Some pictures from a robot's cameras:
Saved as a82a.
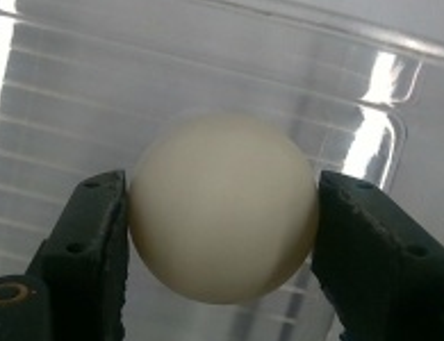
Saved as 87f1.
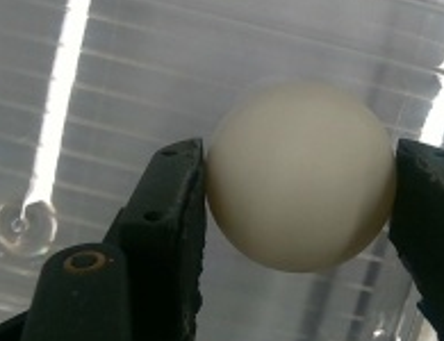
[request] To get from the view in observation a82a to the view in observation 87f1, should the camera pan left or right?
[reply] left
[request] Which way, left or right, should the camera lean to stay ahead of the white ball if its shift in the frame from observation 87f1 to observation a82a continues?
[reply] left
